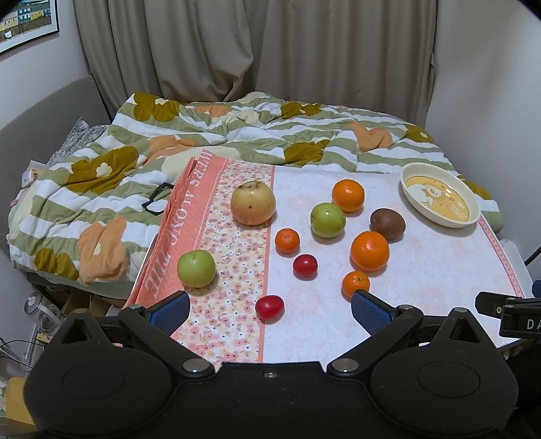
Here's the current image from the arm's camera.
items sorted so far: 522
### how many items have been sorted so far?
522 items have been sorted so far.

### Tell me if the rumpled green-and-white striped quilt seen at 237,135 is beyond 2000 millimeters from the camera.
no

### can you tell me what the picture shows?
a black gripper is held over a table scattered with round fruit-like items and an oval dish, with an unmade bed and grey curtains behind it.

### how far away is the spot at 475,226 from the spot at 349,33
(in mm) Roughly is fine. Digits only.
1281

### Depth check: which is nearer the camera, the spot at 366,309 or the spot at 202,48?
spot at 366,309

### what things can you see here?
there's a bed with a patterned cover, curtains, a table with a cloth on it, several round fruit-like items, an oval dish and a black gripper.

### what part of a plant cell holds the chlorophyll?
the chloroplasts

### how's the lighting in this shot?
bright and even

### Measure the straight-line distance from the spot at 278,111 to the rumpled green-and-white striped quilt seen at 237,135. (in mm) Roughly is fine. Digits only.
318

